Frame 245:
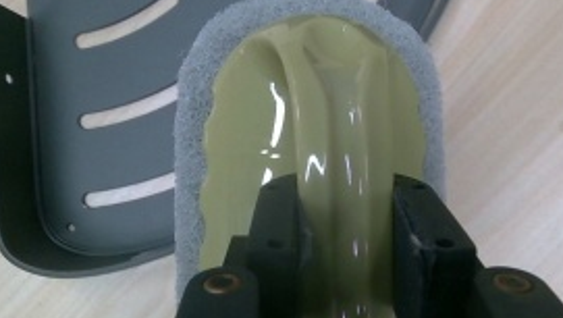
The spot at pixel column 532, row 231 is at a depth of 234 millimetres.
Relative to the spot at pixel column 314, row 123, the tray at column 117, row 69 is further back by 143 millimetres.
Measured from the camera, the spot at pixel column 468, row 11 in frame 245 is 233 millimetres away.
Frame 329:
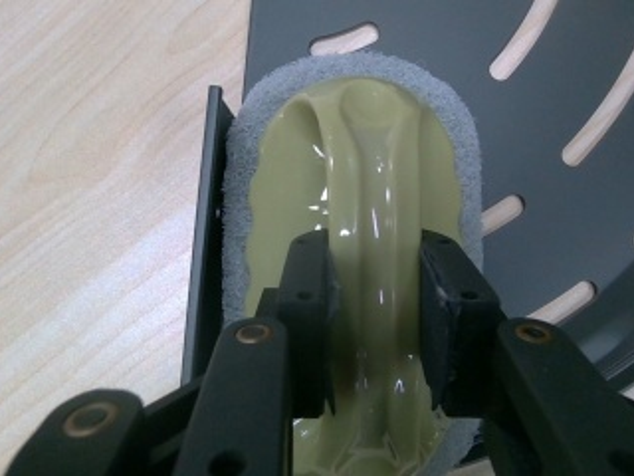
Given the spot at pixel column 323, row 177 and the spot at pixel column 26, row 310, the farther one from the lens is the spot at pixel column 26, row 310.
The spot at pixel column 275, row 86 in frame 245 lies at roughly 98 millimetres from the camera.
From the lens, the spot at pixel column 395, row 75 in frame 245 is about 103 millimetres away.
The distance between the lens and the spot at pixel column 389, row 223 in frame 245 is 91 millimetres.
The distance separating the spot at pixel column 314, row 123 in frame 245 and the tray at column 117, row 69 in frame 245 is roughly 173 millimetres.
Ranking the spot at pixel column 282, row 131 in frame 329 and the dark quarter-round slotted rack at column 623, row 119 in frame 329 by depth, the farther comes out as the dark quarter-round slotted rack at column 623, row 119 in frame 329.
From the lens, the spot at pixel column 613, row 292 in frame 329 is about 150 millimetres away.
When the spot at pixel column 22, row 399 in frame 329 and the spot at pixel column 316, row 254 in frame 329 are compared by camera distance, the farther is the spot at pixel column 22, row 399 in frame 329.
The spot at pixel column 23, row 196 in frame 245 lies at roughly 222 millimetres from the camera.
